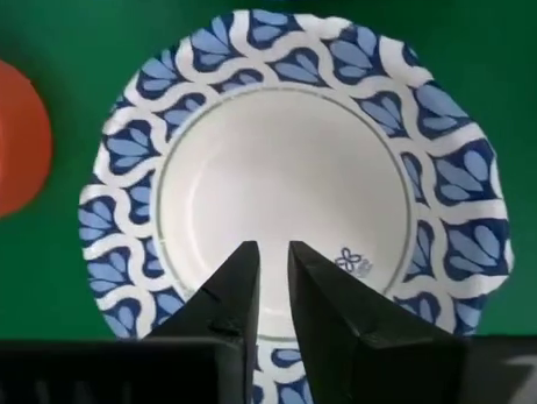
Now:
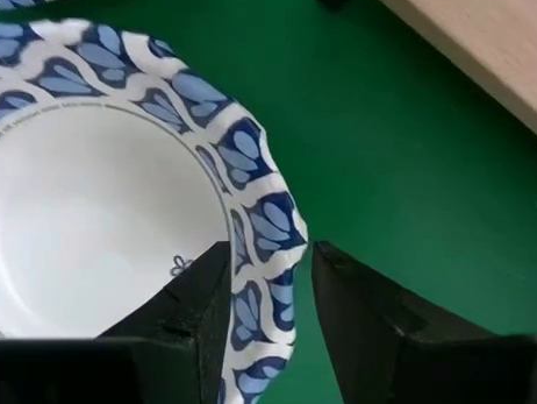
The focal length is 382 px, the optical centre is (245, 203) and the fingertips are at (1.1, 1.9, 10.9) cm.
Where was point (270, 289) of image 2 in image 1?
[455, 307]
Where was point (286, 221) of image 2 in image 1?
[497, 248]
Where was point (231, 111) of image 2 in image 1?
[470, 130]
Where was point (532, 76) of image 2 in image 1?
out of view
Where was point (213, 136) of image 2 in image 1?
[437, 149]
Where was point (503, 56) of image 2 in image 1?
out of view
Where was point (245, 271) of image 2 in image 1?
[421, 282]
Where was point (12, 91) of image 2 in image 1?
[249, 69]
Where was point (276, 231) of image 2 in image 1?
[482, 255]
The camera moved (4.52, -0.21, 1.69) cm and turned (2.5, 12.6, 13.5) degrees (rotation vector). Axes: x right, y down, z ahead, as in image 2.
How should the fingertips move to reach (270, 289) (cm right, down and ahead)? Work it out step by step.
Match in image 1: (455, 307)
Lens distortion: small
With the camera's turn undone = (455, 307) rotated by (-2.5, -12.6, -13.5) degrees = (376, 276)
Shift in x = 376 − 270 = 106 px
Pixels from centre = 376 − 245 = 131 px
Depth = (focal length × move right − pixels from centre × move ahead) / shift = (382 × 4.52 − 131 × 1.69) / 106 = (1726.64 − 221.39) / 106 = 1505.25 / 106 = 14.2 cm
Right of the camera = (x − centre x) × depth / focal length = (270 − 245) × 14.2 / 382 = 0.9 cm
Down from the camera = (y − centre y) × depth / focal length = (289 − 203) × 14.2 / 382 = 3.2 cm
From the fingertips = (right, down, depth) − fingertips = (0.9, 3.2, 14.2) − (1.1, 1.9, 10.9) = (-0.2, 1.3, 3.3) cm
Between the fingers? no
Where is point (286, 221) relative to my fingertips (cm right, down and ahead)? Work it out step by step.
Match in image 1: (497, 248)
Lens distortion: small
With the camera's turn undone = (497, 248) rotated by (-2.5, -12.6, -13.5) degrees = (396, 214)
Shift in x = 396 − 286 = 110 px
Pixels from centre = 396 − 245 = 151 px
Depth = (focal length × move right − pixels from centre × move ahead) / shift = (382 × 4.52 − 151 × 1.69) / 110 = (1726.64 − 255.19) / 110 = 1471.45 / 110 = 13.4 cm
Right of the camera = (x − centre x) × depth / focal length = (286 − 245) × 13.4 / 382 = 1.4 cm
Down from the camera = (y − centre y) × depth / focal length = (221 − 203) × 13.4 / 382 = 0.6 cm
From the fingertips = (right, down, depth) − fingertips = (1.4, 0.6, 13.4) − (1.1, 1.9, 10.9) = (0.3, -1.3, 2.5) cm
Between the fingers? no
